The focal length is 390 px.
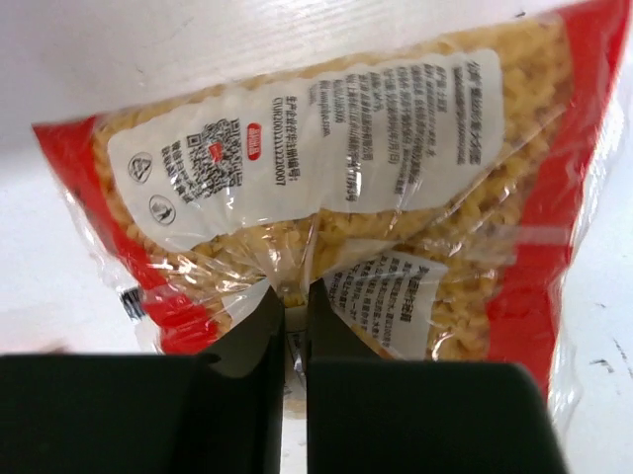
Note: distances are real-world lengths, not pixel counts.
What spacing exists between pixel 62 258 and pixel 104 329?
0.047 meters

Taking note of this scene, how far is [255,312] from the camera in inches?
4.16

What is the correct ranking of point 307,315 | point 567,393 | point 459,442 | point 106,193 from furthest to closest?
point 567,393 → point 106,193 → point 307,315 → point 459,442

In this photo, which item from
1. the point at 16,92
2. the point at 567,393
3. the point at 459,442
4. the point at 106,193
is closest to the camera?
the point at 459,442

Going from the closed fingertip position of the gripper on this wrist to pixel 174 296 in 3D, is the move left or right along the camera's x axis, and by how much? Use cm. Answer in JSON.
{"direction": "left", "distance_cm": 5.0}

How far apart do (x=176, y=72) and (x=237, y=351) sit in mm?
137

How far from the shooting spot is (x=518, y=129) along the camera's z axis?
13.1cm

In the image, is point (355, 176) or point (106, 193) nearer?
point (355, 176)

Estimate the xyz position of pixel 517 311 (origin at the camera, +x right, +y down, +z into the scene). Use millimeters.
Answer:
(84, 29, 161)

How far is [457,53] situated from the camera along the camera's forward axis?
127mm

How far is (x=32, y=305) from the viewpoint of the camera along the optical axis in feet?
0.709

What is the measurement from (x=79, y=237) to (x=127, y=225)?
0.253 ft

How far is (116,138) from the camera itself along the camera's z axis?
0.143 metres

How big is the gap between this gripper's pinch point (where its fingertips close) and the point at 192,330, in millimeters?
51

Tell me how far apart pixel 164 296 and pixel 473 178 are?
0.125 metres

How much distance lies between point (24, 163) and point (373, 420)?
0.715 feet

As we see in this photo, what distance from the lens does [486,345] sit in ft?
0.528

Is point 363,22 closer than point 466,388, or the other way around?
point 466,388

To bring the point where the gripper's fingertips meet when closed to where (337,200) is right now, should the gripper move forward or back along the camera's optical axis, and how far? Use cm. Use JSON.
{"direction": "back", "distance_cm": 2.7}

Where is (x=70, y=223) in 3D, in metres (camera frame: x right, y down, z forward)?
(-0.125, -0.010, 0.196)

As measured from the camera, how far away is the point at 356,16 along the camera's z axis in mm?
155

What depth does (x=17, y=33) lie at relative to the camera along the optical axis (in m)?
0.162

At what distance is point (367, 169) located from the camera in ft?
0.400

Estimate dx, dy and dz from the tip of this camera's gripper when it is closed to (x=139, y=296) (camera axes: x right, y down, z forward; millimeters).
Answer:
(-69, 6, 15)

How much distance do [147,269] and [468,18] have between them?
0.531ft

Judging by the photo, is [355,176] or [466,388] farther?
[355,176]

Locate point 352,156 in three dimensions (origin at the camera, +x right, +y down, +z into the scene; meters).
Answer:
(0.011, -0.027, 0.121)
